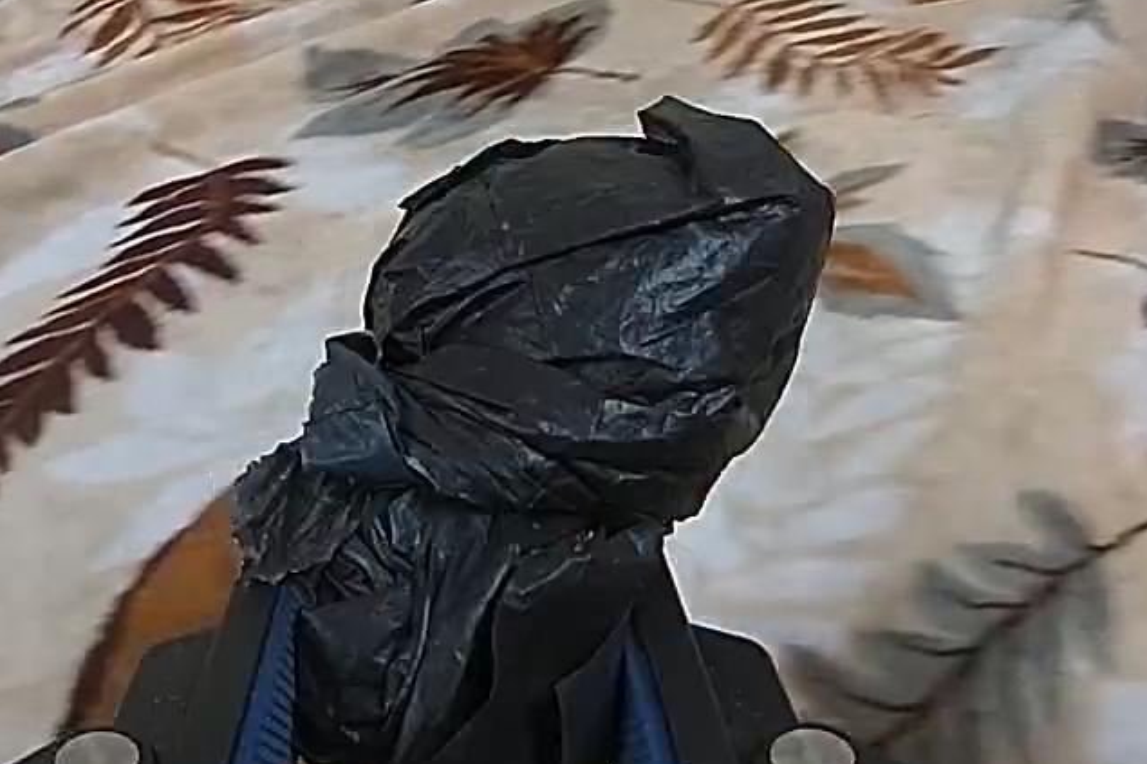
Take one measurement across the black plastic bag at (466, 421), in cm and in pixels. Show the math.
Actual size ~ 3.9 cm
Opposite edges: (325, 356), (681, 520)
Size in the image = sqrt((681 - 325)**2 + (520 - 356)**2) = 392 px
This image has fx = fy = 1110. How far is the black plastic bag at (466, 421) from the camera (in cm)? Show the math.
Depth = focal length * actual size / size in the image = 1110 * 3.9 / 392 = 11.0 cm
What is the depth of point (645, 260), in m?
0.11
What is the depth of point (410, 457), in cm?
10.3
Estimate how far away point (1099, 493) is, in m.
0.26
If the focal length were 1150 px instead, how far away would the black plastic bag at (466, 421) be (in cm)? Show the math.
Depth = focal length * actual size / size in the image = 1150 * 3.9 / 392 = 11.4 cm
